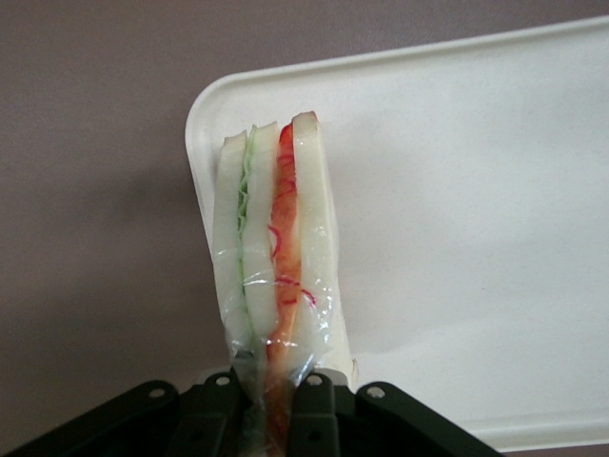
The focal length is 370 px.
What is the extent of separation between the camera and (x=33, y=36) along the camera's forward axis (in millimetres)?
198

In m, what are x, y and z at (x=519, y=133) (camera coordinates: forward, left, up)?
(0.207, -0.120, 0.056)

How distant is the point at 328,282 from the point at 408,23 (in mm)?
145

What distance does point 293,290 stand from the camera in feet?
0.463

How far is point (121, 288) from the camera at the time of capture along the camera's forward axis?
24.0 centimetres

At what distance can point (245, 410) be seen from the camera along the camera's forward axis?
0.123m

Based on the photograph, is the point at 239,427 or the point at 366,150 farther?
the point at 366,150

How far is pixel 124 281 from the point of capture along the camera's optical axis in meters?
0.239

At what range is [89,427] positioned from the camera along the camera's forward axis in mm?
95

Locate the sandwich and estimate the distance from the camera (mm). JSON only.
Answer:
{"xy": [276, 247], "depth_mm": 147}

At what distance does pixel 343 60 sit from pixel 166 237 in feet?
0.482

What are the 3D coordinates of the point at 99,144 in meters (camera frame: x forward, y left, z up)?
(0.214, 0.121, 0.052)

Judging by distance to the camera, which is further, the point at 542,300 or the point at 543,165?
the point at 542,300

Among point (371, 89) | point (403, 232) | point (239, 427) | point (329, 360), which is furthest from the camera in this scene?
point (403, 232)

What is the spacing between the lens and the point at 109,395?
26.5 centimetres

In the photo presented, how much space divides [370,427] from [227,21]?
19.9 cm

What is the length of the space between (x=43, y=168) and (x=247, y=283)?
0.165 metres

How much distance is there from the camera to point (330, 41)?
19.6 cm

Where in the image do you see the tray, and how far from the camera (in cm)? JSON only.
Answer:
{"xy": [457, 191], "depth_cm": 21.7}
